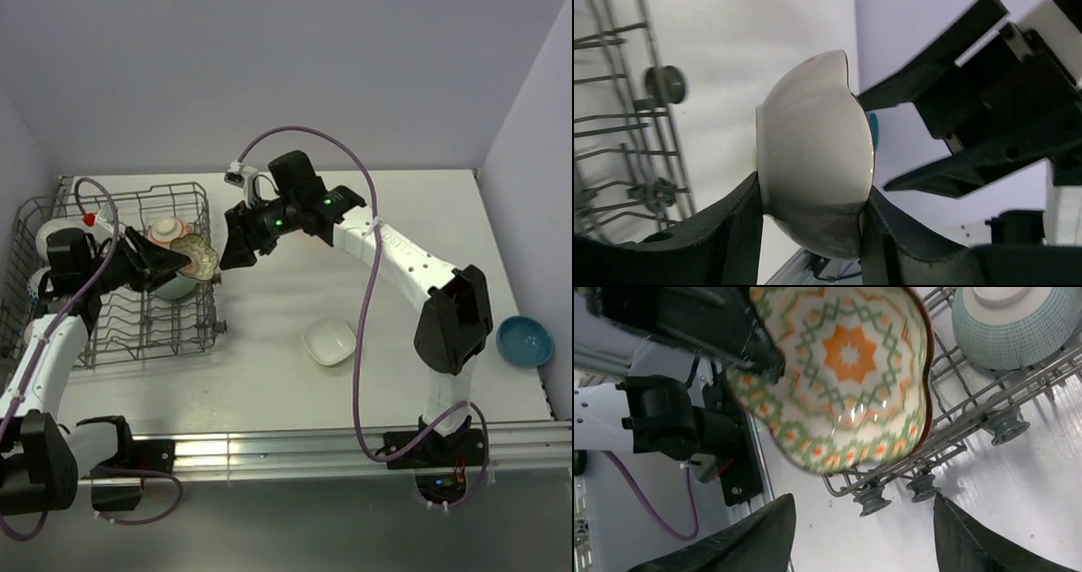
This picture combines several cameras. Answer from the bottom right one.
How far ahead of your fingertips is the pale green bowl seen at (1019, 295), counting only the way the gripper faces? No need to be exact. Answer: ~19 centimeters
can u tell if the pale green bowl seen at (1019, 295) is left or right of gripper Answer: Right
